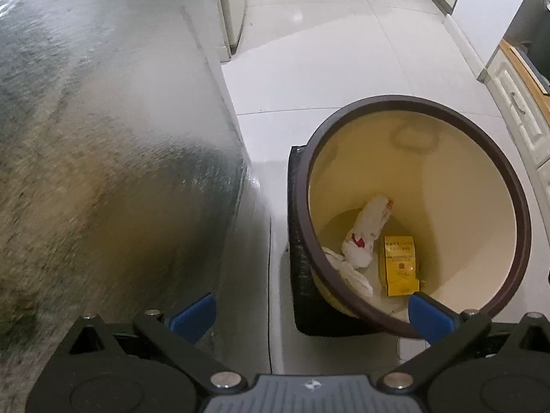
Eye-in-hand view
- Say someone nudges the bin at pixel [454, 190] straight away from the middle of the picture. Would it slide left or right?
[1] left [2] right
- 2
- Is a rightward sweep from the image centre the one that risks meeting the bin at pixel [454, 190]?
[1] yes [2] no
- 1
